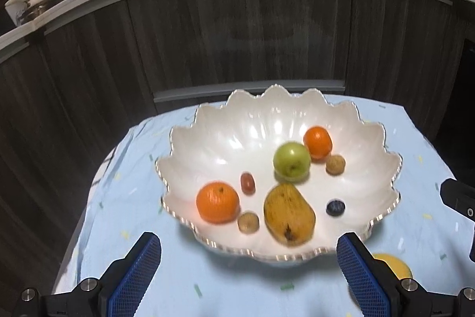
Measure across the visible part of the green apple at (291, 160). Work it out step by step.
Actual size ≈ 4.4 cm
Edges: (273, 156), (309, 165)
Size in pixels = sqrt((309 - 273)^2 + (165 - 156)^2) = 37 px
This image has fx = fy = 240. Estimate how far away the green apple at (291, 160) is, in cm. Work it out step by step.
Distance from the camera = focal length * actual size / size in pixels = 240 * 4.4 / 37 = 28.5 cm
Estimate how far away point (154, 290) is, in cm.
22.0
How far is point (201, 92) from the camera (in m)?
0.680
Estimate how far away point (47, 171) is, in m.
0.617
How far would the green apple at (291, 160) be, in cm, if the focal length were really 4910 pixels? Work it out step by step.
Distance from the camera = focal length * actual size / size in pixels = 4910 * 4.4 / 37 = 583.9 cm
